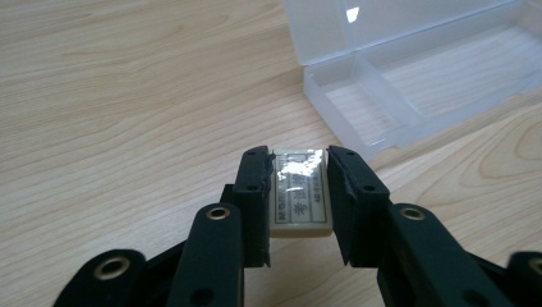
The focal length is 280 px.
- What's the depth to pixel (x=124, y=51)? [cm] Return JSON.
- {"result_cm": 22.9}
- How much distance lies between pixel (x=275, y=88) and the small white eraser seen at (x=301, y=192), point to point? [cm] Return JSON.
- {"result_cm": 12.7}
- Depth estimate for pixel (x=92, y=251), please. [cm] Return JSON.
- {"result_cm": 13.8}
